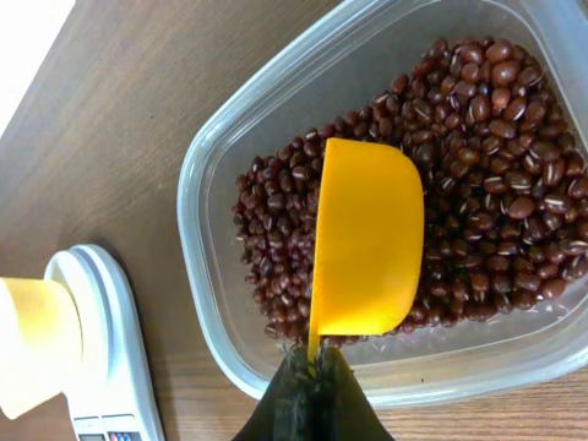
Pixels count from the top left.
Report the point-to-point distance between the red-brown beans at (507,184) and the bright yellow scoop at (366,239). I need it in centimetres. 5.6 centimetres
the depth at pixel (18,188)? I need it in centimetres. 60.2 centimetres
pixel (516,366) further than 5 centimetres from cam yes
